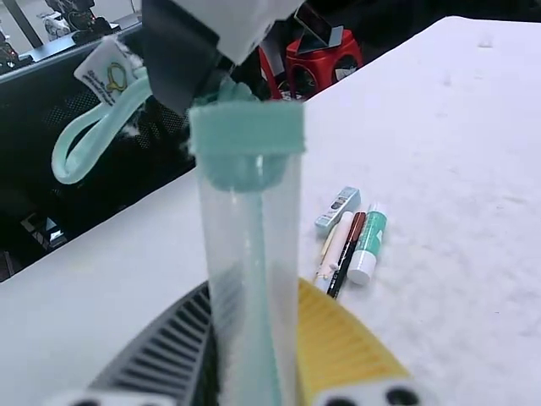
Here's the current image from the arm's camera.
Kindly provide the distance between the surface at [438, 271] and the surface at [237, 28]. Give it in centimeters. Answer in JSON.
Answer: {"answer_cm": 25.7}
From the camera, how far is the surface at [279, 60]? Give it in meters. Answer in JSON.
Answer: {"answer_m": 2.031}
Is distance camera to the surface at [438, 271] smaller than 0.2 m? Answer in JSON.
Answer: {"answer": false}
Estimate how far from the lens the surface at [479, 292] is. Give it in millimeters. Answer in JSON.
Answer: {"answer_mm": 276}
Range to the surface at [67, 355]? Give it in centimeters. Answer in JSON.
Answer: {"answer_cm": 34.5}
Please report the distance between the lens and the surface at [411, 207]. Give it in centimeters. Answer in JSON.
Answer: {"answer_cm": 35.9}
